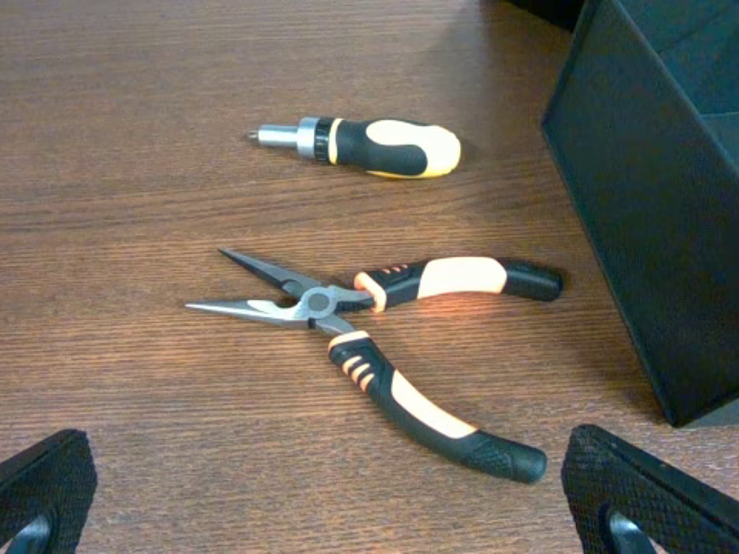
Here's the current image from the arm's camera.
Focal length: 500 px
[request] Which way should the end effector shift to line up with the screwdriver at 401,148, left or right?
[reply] right
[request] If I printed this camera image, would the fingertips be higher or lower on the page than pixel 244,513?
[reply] higher
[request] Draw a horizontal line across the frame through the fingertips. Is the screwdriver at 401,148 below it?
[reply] no
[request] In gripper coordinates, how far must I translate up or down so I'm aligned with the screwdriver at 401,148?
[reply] up by 20 millimeters
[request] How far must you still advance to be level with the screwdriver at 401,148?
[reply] around 183 millimeters
